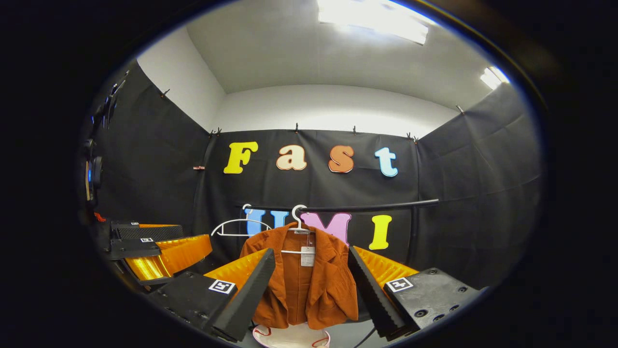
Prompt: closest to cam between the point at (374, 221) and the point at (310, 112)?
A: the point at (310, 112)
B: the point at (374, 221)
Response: B: the point at (374, 221)

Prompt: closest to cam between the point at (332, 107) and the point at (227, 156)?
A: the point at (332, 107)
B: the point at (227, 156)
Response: B: the point at (227, 156)

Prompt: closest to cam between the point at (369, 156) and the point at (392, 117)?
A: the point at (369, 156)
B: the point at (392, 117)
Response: A: the point at (369, 156)

